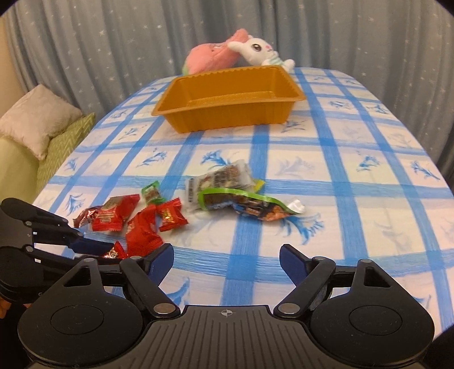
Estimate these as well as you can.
| camera range to the snack bag near 247,203 | 8.7 inches |
| range delta point 73,119 minus point 358,202 | 28.3 inches |
| point 56,204 depth | 12.0 inches |
| estimated 3D distance, the snack bag near 247,203 to point 358,202 | 5.6 inches |
| distance camera to point 184,135 | 15.4 inches |
| point 232,228 depth | 9.1 inches |
